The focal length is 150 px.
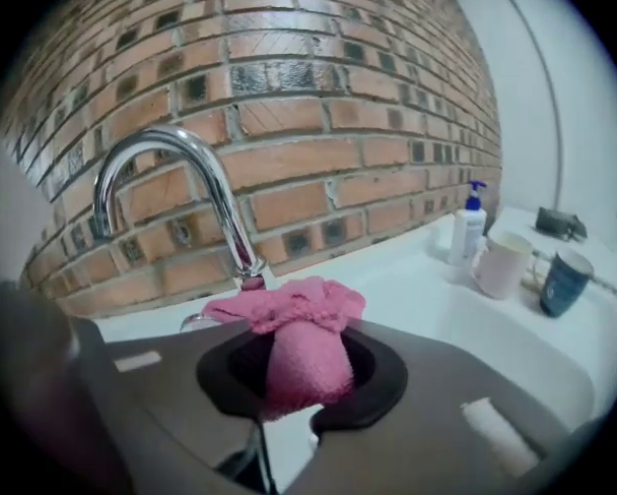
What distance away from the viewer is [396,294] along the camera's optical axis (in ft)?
0.703

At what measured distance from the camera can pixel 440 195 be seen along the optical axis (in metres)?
0.309

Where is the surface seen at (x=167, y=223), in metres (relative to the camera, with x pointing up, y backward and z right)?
(0.031, -0.162, -0.189)

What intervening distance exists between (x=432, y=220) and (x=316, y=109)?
369 millimetres

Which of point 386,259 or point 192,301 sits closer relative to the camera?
point 192,301

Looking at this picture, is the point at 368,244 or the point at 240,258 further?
the point at 368,244

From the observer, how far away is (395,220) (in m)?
0.283

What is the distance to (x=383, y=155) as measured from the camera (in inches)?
8.70

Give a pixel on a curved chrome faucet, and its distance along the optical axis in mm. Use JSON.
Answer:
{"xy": [212, 170], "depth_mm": 104}

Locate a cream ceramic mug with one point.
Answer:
[501, 266]

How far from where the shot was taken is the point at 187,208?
0.542 feet

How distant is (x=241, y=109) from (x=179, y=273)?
24.5cm

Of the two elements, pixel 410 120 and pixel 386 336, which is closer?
pixel 386 336

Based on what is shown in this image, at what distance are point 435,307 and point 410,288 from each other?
0.049 m

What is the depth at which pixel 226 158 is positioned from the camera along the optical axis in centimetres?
15.9

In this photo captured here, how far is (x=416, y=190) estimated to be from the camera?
27.5 centimetres

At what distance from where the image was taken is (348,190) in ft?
0.753

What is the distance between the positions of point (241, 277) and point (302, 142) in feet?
0.606

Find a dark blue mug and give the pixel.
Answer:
(561, 281)

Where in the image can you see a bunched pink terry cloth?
(302, 334)

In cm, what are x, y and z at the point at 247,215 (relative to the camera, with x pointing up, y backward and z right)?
(4.2, -19.8, -8.4)
